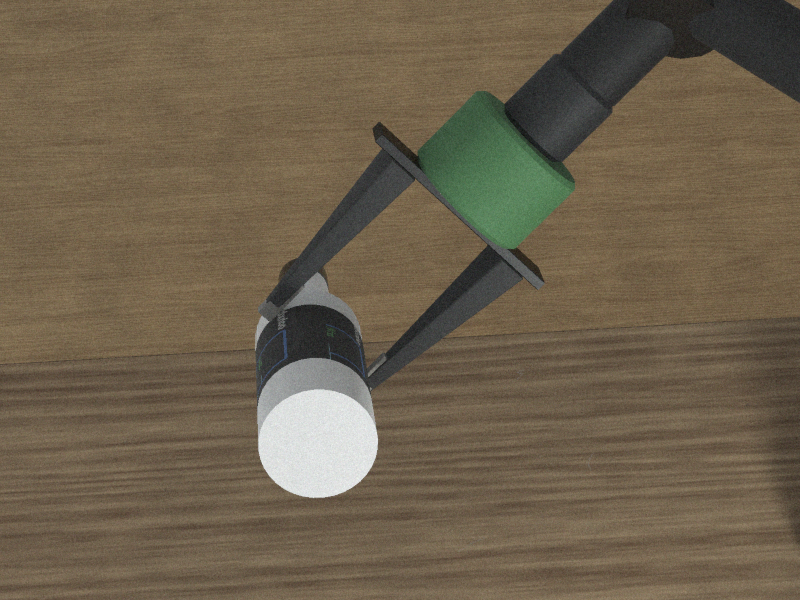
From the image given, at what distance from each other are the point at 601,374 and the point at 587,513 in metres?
0.095

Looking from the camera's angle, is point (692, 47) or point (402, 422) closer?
point (692, 47)

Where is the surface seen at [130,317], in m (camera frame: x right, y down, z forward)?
(-0.268, 0.017, 1.980)

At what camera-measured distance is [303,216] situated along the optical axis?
6.692ft

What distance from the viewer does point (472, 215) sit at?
3.424 ft

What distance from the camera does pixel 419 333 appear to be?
109.6 centimetres

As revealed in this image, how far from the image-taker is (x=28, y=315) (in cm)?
198.2

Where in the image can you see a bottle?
[314,394]

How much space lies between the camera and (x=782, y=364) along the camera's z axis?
1.232 meters

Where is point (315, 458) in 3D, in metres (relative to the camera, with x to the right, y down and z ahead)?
(-0.042, 0.080, 1.001)

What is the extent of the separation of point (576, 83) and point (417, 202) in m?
1.010

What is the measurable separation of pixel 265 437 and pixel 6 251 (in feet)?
3.561

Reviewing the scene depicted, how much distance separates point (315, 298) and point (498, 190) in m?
0.130

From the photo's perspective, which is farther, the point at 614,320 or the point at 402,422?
the point at 614,320

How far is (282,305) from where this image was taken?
3.575 feet

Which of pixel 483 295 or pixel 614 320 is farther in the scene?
pixel 614 320

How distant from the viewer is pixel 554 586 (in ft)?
3.799

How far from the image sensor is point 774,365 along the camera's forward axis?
123.2 centimetres
